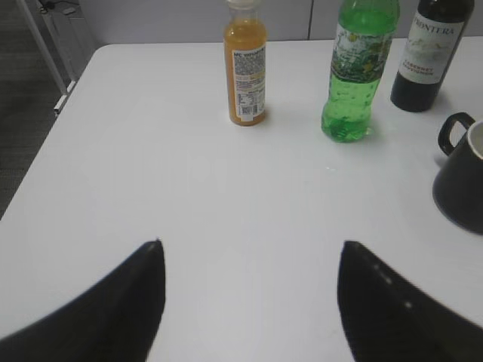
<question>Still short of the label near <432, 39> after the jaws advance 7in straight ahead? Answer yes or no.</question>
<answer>yes</answer>
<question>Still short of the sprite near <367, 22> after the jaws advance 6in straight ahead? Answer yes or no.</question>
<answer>yes</answer>
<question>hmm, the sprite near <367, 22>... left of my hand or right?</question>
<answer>right</answer>
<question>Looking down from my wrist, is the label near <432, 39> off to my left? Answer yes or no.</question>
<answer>no</answer>
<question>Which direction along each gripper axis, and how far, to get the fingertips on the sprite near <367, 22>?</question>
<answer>right by 4.7in, up by 3.1in, forward by 11.8in</answer>
